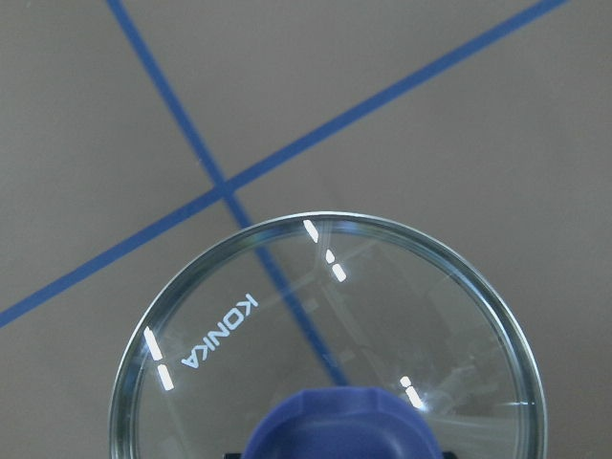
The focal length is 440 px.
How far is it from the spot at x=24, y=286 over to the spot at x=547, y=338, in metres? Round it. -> around 0.39 metres
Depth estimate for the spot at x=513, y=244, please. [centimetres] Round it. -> around 32 centimetres
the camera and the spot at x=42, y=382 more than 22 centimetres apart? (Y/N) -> Y
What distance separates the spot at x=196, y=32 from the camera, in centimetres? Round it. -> around 34 centimetres
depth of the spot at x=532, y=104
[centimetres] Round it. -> around 32 centimetres
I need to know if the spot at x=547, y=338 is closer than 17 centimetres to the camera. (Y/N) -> N
